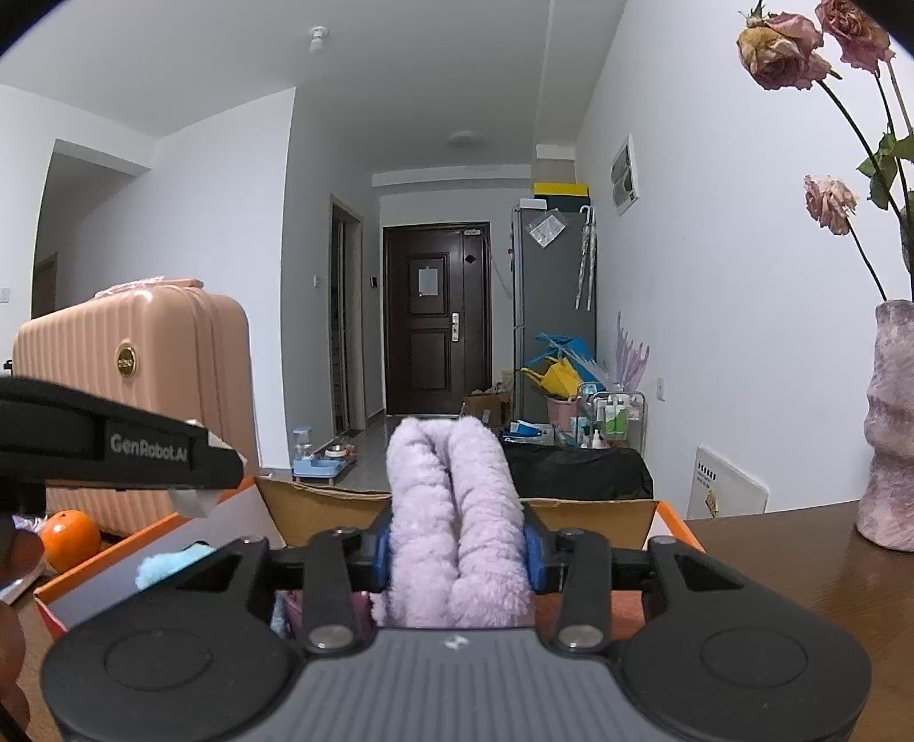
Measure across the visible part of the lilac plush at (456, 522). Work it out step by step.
Real size ≈ 3.5 cm
Edges: (391, 522), (522, 522)
Size in the image = 522 - 391 = 131 px
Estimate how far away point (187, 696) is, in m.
0.036
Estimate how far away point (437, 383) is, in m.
4.664
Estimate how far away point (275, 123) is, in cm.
215.9
